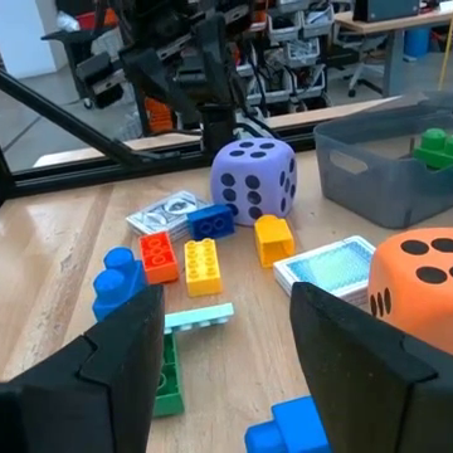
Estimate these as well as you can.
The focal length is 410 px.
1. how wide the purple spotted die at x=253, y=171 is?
~3.8 inches
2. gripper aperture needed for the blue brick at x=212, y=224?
~2.0 inches
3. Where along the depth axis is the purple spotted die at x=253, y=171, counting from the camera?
~16.9 inches
